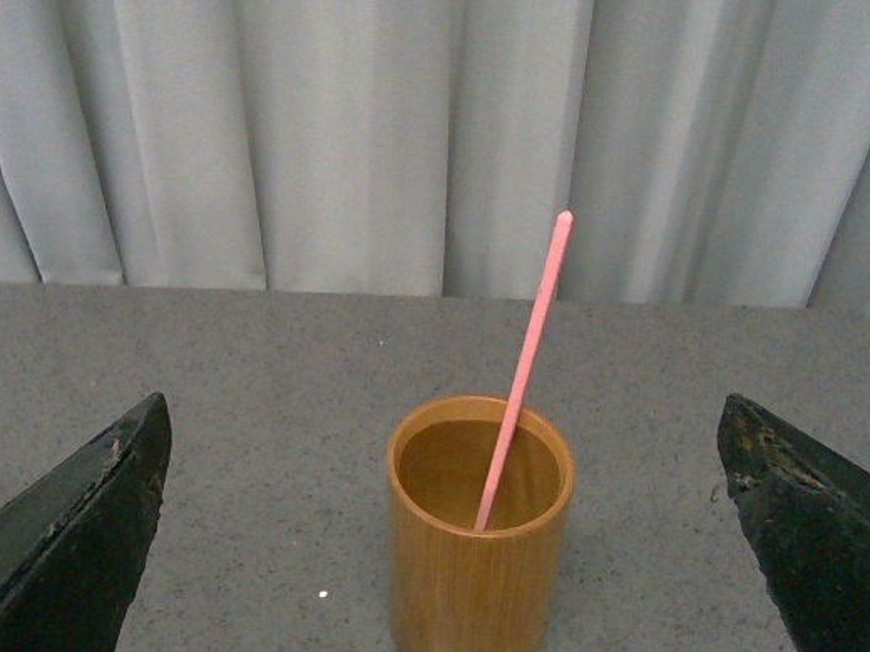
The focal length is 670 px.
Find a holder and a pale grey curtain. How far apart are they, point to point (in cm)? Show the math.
Holder: pixel (481, 557), depth: about 27.2 cm
Pale grey curtain: pixel (377, 54), depth: about 51.1 cm
Offset in the image plane: about 28.4 cm
Depth offset = 51.1 - 27.2 = 23.9 cm
Distance = sqrt(offset in the image plane^2 + depth offset^2) = sqrt(28.4^2 + 23.9^2) = 37.1 cm
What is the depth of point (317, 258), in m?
0.639
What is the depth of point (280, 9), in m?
0.534
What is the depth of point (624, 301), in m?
0.659
